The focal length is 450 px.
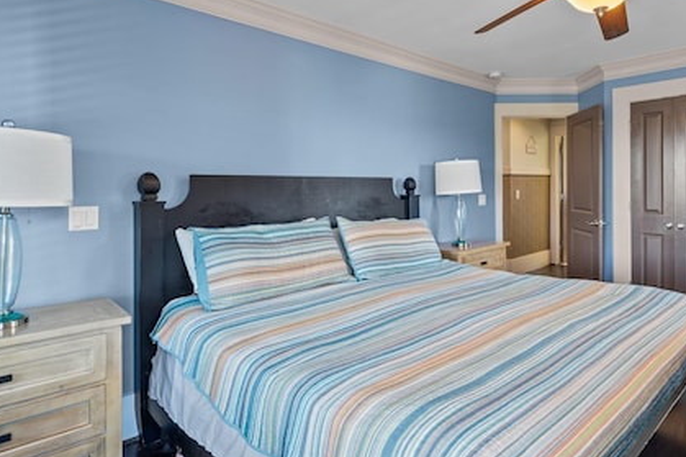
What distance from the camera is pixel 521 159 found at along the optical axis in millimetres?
6380

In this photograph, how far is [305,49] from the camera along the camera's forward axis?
3.14 metres

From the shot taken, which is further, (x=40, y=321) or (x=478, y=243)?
(x=478, y=243)

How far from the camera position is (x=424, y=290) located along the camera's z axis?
2.34 metres

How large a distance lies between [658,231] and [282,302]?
354 centimetres

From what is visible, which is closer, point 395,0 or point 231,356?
point 231,356

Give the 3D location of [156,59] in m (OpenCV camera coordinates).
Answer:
(-0.99, -0.93, 2.58)

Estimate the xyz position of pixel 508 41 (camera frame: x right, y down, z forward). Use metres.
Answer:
(1.33, -1.49, 3.36)

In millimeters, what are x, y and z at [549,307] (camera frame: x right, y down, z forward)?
(937, 352, 1947)

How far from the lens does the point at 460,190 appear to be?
12.3ft

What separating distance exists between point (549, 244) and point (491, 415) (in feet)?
21.5

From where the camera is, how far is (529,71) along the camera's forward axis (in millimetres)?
4187

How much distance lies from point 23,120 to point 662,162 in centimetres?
456

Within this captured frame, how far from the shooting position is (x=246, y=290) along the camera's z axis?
7.40 feet

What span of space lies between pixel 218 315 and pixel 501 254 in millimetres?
2715

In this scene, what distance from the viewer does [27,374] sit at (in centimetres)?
190

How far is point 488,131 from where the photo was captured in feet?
15.0

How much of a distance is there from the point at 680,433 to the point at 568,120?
3921 millimetres

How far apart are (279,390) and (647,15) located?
130 inches

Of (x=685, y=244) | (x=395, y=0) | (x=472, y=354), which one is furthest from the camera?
(x=685, y=244)

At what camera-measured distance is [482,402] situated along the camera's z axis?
112 cm

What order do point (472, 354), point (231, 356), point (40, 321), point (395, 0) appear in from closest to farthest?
point (472, 354) → point (231, 356) → point (40, 321) → point (395, 0)

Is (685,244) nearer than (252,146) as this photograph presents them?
No
